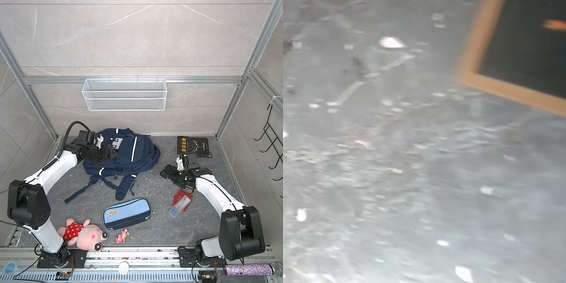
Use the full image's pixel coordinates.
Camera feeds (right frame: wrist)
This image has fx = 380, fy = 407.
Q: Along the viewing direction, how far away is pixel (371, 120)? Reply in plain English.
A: Pixel (371, 120) is at a depth of 19.9 centimeters.
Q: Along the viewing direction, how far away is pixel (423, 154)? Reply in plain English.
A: Pixel (423, 154) is at a depth of 19.6 centimeters.
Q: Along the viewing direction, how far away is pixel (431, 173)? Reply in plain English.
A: Pixel (431, 173) is at a depth of 19.7 centimeters.
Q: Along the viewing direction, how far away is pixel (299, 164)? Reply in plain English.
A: Pixel (299, 164) is at a depth of 21.2 centimeters.
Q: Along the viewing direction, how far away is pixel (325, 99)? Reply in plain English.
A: Pixel (325, 99) is at a depth of 20.3 centimeters.
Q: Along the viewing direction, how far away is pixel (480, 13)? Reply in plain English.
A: Pixel (480, 13) is at a depth of 18.4 centimeters.
